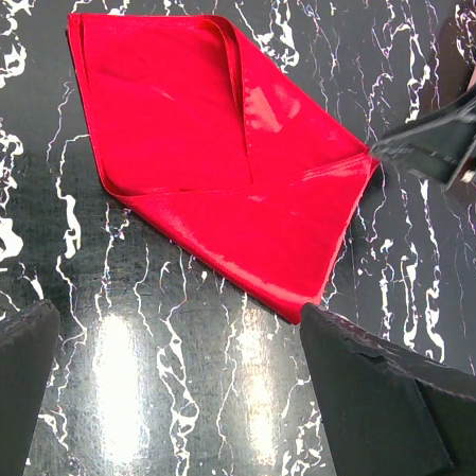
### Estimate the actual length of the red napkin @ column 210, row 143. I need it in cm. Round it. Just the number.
32

